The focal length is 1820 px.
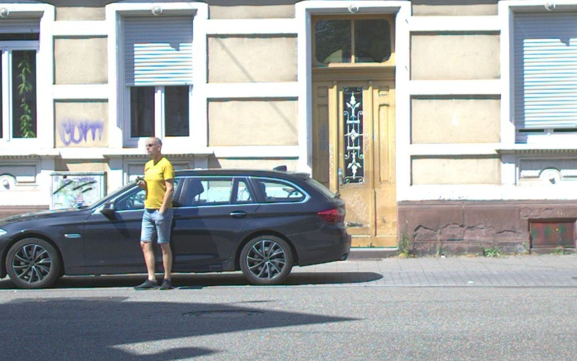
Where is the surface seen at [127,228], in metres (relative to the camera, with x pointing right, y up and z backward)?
(-2.04, -0.60, -22.99)

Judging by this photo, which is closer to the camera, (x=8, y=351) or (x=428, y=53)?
(x=8, y=351)

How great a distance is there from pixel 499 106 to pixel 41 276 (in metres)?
8.23

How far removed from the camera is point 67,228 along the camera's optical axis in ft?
75.4

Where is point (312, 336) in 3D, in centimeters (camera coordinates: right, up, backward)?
(21, -133, -1551)

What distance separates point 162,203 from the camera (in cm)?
2258

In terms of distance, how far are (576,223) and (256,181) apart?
6495mm

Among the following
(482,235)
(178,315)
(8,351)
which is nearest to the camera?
(8,351)

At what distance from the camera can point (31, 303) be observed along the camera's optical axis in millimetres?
19550

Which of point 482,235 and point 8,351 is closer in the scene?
point 8,351

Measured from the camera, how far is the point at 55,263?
23.1 metres

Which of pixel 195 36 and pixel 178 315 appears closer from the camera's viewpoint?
pixel 178 315

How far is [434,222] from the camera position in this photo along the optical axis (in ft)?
90.7

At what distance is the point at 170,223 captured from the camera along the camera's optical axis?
2268 centimetres

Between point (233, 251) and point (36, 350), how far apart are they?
8.10 metres

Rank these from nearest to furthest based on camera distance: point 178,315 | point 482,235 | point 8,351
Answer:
point 8,351 → point 178,315 → point 482,235

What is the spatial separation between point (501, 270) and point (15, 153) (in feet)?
25.7

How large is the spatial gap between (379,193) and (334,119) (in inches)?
52.6

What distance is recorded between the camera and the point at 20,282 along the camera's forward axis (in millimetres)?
24337

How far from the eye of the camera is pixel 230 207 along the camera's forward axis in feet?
75.6

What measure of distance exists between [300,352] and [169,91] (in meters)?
14.0

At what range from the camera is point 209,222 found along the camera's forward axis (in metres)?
23.0

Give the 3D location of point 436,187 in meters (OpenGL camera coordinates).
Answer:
(2.27, -0.11, -27.76)
